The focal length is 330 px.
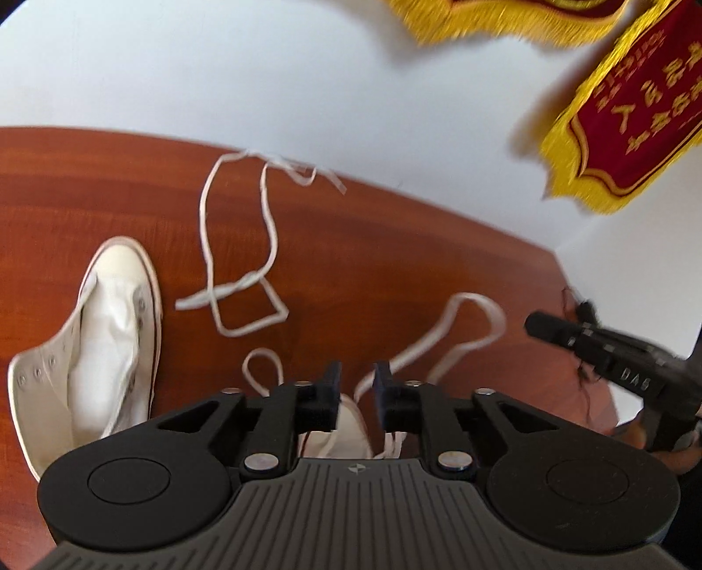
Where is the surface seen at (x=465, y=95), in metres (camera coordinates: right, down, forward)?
(0.181, -0.331, 0.473)

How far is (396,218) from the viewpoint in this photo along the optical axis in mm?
611

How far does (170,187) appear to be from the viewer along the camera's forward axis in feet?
1.212

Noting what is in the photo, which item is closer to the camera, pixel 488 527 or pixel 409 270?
pixel 488 527

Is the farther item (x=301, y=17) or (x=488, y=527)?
(x=301, y=17)

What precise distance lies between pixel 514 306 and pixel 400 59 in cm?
58.1

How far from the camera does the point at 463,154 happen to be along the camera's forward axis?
60.7cm

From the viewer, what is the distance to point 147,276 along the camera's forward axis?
273 millimetres

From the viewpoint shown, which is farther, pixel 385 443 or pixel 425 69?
pixel 425 69

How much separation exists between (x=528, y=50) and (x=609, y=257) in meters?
0.876

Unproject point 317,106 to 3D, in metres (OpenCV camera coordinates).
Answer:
(-0.064, -0.280, 0.448)

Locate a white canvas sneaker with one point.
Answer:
[342,427]

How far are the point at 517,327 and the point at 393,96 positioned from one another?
1.755ft

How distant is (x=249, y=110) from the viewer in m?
0.420

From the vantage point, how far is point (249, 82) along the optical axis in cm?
37.9

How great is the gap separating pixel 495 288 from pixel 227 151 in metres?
0.606

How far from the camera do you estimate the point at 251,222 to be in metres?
0.419

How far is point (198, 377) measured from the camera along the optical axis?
0.287 metres
